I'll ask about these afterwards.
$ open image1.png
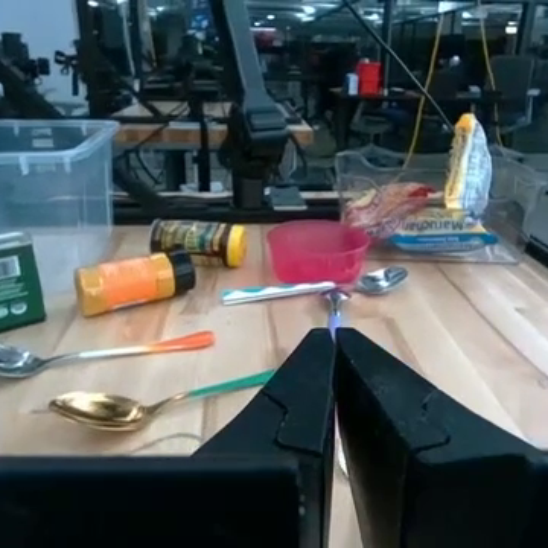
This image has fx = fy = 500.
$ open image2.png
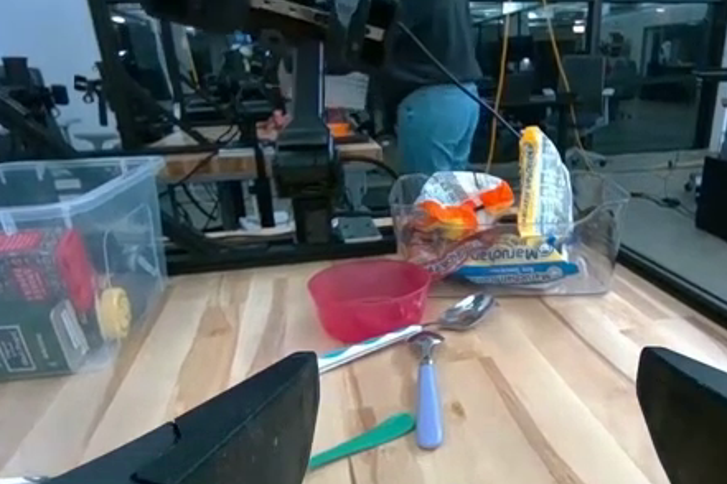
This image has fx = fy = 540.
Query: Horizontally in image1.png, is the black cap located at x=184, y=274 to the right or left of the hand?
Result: left
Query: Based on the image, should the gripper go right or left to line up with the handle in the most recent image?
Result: left
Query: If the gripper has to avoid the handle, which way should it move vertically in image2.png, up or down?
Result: up
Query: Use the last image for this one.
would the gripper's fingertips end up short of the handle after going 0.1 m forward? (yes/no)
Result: yes
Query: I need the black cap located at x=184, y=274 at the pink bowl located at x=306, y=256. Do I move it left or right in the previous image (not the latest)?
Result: right
